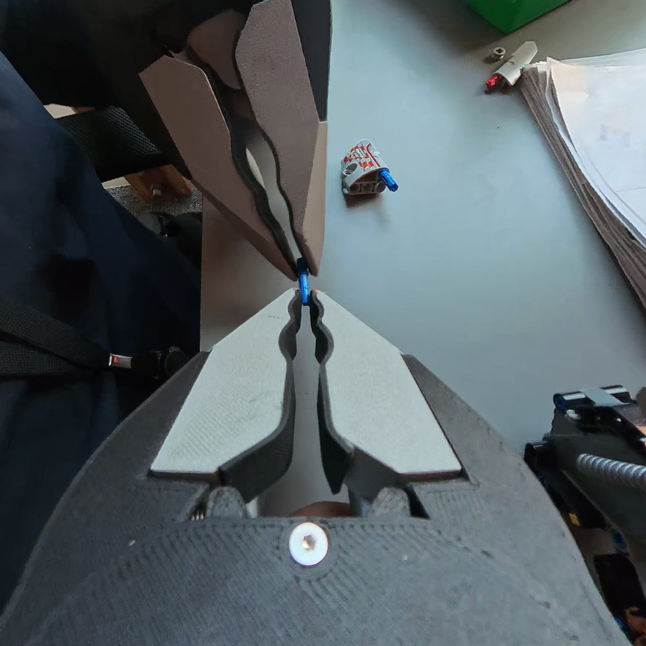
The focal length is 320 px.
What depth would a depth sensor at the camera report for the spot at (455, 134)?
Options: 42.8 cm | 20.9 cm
20.9 cm
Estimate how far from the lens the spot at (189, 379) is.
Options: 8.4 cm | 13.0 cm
8.4 cm
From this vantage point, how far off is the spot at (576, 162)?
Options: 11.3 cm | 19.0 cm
19.0 cm
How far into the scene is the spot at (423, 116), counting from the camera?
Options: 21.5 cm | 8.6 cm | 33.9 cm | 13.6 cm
21.5 cm
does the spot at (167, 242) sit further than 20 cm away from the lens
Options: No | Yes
Yes
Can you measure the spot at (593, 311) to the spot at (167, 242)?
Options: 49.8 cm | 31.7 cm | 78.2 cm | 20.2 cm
31.7 cm
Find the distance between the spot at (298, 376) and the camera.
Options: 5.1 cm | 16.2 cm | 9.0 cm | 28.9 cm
16.2 cm
